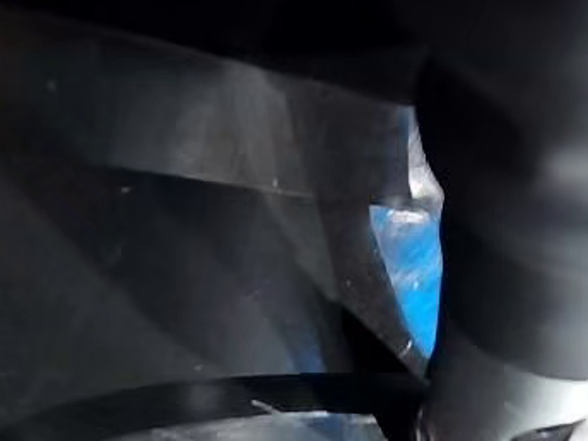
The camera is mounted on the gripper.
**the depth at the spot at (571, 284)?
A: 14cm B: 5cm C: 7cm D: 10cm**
C

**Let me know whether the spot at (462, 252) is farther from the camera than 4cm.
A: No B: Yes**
B

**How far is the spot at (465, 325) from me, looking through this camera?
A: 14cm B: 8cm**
B

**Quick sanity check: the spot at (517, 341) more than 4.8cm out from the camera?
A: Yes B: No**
A

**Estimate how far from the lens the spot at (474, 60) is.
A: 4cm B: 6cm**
B

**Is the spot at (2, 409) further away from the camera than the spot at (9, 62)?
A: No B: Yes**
A

